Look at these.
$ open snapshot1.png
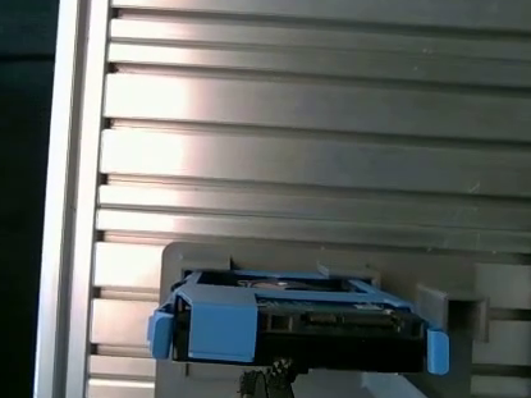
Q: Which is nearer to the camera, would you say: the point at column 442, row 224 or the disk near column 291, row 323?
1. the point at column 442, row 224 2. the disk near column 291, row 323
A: 2.
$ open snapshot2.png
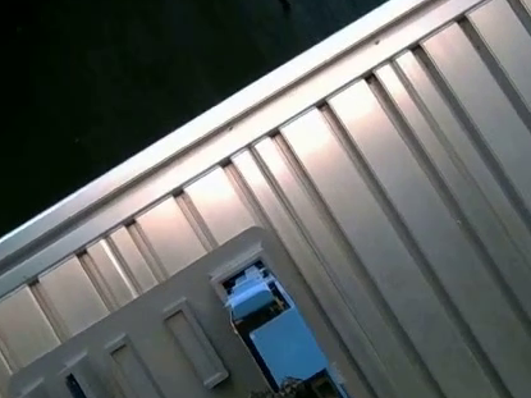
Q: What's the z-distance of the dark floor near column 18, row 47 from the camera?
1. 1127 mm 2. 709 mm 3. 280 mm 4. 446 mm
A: 1.
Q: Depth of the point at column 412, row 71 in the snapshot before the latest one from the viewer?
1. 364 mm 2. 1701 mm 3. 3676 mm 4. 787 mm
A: 1.
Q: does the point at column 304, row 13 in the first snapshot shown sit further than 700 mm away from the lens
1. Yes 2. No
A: 2.
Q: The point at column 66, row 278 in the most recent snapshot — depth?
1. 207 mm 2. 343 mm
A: 2.
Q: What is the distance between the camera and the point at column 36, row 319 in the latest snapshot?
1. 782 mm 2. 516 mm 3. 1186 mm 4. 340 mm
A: 4.
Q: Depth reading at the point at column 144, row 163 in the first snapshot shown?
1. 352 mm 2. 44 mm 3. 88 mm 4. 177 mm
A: 1.
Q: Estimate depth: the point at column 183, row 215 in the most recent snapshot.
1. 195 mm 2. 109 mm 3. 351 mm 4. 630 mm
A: 3.
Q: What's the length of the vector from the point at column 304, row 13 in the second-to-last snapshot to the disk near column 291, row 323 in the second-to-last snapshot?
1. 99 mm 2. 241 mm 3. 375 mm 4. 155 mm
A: 2.
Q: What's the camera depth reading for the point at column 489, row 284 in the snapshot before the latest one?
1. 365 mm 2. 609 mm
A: 1.
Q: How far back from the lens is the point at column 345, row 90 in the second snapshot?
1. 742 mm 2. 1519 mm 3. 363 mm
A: 3.
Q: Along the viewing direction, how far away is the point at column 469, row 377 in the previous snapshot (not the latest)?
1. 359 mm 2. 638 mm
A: 1.
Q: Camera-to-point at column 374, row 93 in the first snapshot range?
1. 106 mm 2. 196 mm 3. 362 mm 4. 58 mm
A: 3.
